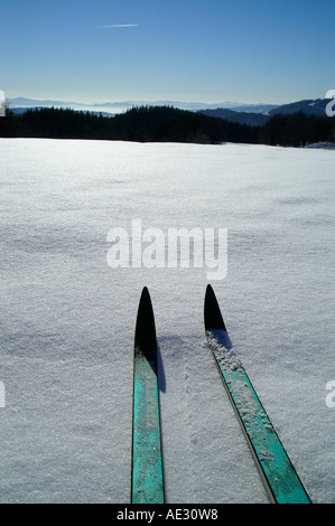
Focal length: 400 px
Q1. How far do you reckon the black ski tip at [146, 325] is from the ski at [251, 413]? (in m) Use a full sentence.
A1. The segment joining the black ski tip at [146, 325] and the ski at [251, 413] has a length of 0.441 m.

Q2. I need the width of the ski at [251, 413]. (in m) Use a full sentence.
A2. The ski at [251, 413] is approximately 0.063 m in width.

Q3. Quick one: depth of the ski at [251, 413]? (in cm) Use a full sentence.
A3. The ski at [251, 413] sits 99.6 cm from the camera.

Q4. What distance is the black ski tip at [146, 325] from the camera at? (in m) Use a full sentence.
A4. The depth of the black ski tip at [146, 325] is 1.291 m.

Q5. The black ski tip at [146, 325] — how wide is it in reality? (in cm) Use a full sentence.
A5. The black ski tip at [146, 325] is roughly 6.1 cm across.

